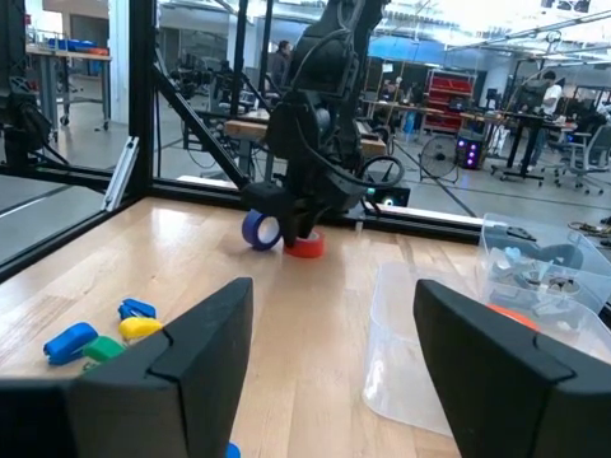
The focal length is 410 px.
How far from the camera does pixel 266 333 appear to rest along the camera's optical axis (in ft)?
1.36

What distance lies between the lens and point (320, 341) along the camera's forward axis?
1.367ft

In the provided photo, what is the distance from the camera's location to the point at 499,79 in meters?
4.63

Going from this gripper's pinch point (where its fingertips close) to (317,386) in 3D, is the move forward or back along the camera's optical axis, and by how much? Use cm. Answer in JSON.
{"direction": "forward", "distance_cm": 24.5}

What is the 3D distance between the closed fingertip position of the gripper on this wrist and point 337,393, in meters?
0.27

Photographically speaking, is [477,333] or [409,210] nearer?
[477,333]

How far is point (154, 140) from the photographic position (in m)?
0.76

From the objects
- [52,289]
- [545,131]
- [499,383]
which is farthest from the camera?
[545,131]

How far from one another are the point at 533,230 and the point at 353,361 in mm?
479

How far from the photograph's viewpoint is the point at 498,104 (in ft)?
15.40

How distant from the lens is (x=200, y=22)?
3848 millimetres

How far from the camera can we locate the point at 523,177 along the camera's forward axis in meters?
4.89

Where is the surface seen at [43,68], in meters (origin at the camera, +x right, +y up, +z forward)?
(-2.227, 1.370, 3.462)

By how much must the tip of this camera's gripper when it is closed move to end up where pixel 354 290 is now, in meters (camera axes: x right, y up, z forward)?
(0.053, -0.060, 0.419)

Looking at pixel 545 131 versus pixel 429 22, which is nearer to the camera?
pixel 429 22

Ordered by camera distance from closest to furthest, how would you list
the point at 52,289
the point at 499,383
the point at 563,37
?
1. the point at 499,383
2. the point at 52,289
3. the point at 563,37

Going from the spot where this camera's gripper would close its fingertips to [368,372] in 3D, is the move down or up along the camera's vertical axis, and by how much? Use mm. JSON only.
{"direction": "down", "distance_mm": 114}

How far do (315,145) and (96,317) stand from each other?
0.939 ft

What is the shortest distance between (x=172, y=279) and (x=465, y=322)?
457 mm

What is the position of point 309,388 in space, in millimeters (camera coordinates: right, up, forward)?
(4, -135, 350)

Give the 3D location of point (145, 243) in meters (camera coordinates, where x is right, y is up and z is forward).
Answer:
(-0.223, -0.020, 0.574)

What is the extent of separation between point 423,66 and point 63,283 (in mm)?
4699

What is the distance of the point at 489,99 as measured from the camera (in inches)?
183.52

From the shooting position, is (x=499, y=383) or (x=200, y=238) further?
(x=200, y=238)

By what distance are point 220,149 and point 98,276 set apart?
13.72 inches

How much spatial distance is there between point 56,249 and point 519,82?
17.021 ft

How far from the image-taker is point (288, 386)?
34.9 centimetres
